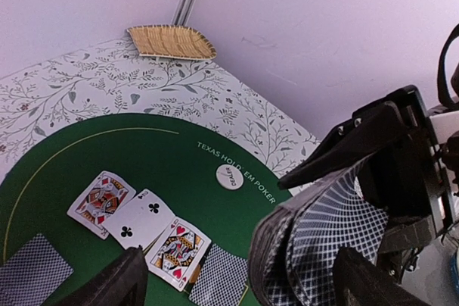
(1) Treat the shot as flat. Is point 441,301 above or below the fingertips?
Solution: In the shot, point 441,301 is below the fingertips.
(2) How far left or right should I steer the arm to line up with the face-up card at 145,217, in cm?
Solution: Roughly 12 centimetres left.
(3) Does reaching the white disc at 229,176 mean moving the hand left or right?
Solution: I'm going with left.
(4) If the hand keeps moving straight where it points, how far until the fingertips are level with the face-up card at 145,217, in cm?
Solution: That'd be 16 centimetres.
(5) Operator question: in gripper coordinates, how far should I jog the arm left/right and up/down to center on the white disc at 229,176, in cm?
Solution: The gripper should go 2 centimetres left and 15 centimetres down.
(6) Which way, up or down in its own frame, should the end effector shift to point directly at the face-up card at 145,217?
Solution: It's down in the gripper's frame.
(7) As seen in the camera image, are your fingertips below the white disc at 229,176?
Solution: Yes.
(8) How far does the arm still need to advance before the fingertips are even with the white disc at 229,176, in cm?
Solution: Around 28 centimetres forward.
